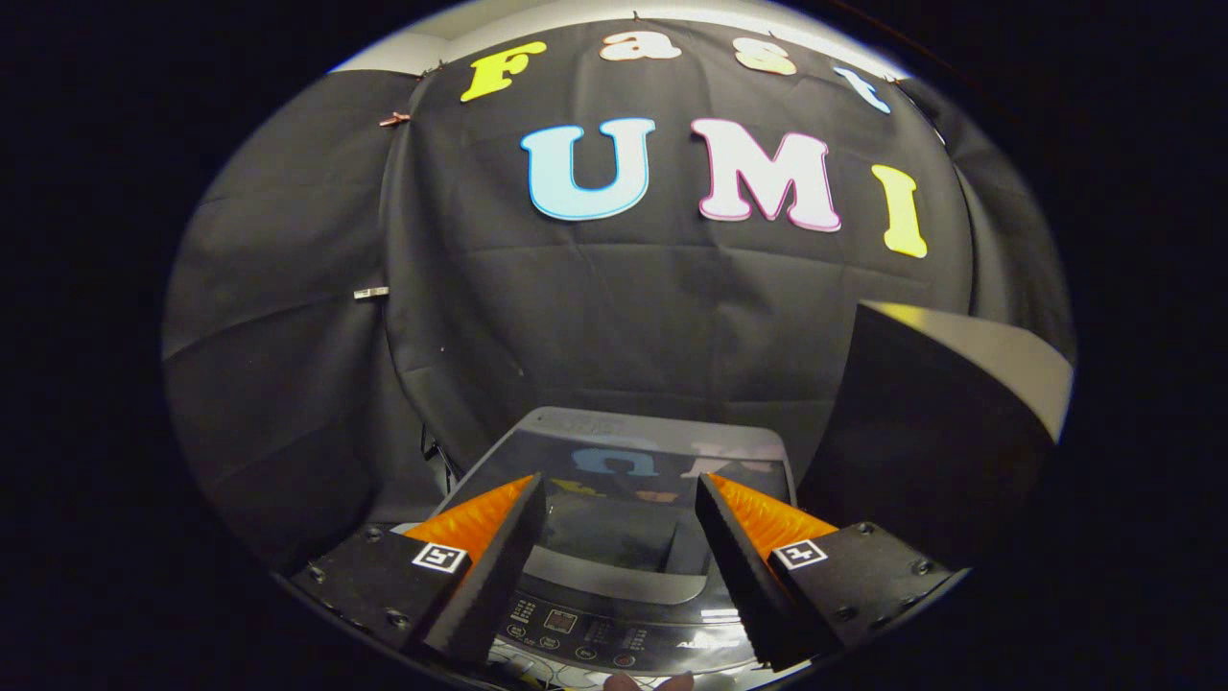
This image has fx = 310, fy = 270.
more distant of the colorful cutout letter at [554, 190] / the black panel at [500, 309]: The black panel.
